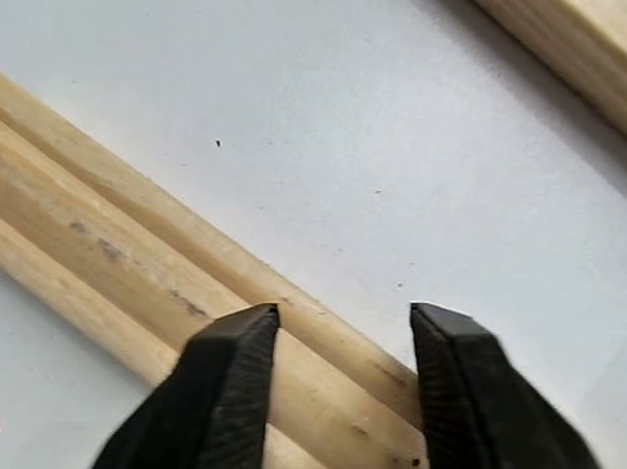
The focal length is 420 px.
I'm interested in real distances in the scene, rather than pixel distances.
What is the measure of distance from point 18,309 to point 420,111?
11.8 cm

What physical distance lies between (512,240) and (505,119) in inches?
1.24

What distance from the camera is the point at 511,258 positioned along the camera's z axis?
0.339ft

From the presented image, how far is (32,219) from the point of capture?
103 millimetres

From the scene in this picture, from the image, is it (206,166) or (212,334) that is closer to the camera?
(212,334)

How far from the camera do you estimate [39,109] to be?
0.370 ft

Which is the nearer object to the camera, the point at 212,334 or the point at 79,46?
the point at 212,334

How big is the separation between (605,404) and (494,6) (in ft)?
0.333

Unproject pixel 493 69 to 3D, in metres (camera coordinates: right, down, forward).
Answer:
(0.047, -0.042, 0.114)

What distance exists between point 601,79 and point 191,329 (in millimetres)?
111

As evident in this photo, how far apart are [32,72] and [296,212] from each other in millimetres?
85

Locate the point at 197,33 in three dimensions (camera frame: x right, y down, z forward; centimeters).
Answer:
(-3.2, -5.4, 12.4)

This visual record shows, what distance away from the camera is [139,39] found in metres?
0.126

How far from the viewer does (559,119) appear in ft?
0.358

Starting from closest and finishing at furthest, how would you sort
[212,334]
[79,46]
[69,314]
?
[212,334] → [69,314] → [79,46]

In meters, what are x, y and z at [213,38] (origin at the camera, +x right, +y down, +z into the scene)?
(-0.027, -0.053, 0.124)

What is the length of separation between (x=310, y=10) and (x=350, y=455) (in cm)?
11.4

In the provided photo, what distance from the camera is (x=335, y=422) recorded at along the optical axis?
0.087m

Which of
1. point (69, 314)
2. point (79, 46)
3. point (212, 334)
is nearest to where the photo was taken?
point (212, 334)

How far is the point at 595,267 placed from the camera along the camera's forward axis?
0.101 meters

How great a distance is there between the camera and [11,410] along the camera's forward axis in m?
0.106

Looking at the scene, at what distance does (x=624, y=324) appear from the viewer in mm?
97

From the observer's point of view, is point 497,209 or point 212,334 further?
point 497,209
